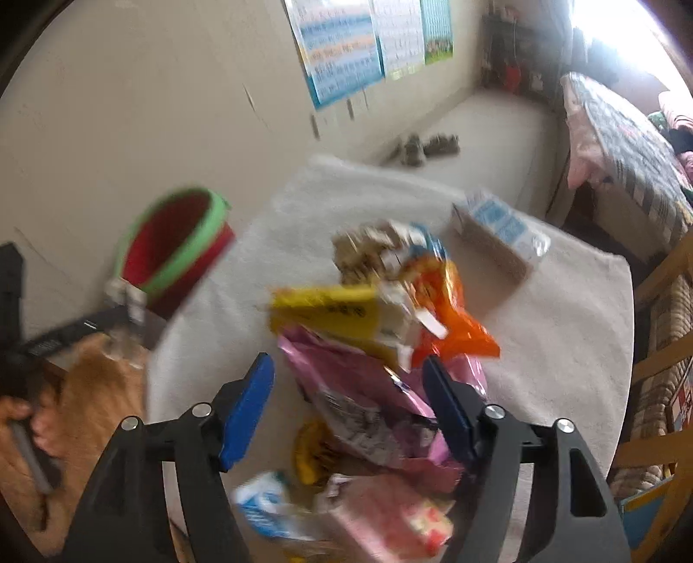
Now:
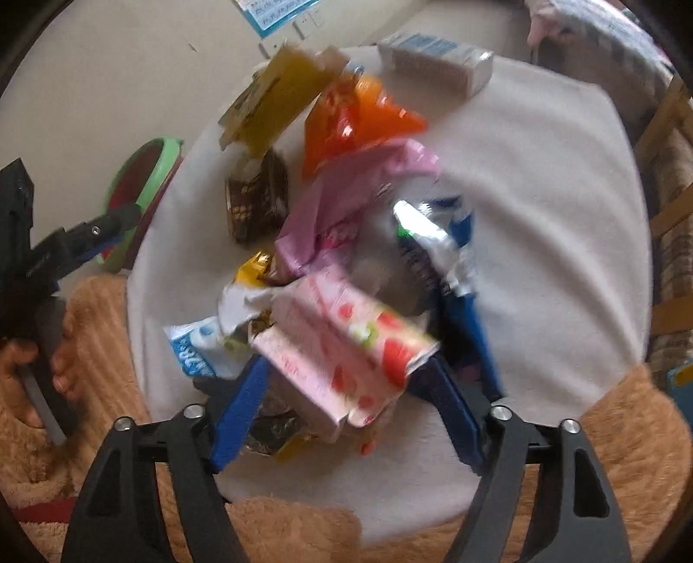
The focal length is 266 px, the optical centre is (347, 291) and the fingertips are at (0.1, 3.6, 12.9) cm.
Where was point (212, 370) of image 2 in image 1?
[280, 528]
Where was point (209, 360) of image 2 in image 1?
[278, 520]
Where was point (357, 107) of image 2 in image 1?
[441, 304]
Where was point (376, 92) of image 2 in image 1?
[456, 290]
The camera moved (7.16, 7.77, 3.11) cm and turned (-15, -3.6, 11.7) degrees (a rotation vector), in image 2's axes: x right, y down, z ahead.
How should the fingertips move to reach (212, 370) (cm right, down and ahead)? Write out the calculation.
Match in image 1: (280, 528)
Lens distortion: too large to triangulate
Depth ≈ 13.5 cm
Right of the camera ≈ -7.9 cm
Down from the camera ≈ 4.6 cm
Offset = (right, down, depth) - fingertips = (-7.9, 4.6, 13.5) - (0.1, 3.6, 12.9) = (-8.0, 1.0, 0.6) cm
If I closed now, would that point be between the fingertips? no
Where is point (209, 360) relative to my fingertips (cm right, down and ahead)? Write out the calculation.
Match in image 1: (278, 520)
Lens distortion: too large to triangulate
Depth ≈ 13.5 cm
Right of the camera ≈ -7.9 cm
Down from the camera ≈ 4.0 cm
Offset = (right, down, depth) - fingertips = (-7.9, 4.0, 13.5) - (0.1, 3.6, 12.9) = (-8.0, 0.4, 0.6) cm
If I closed now, would that point be between the fingertips? no
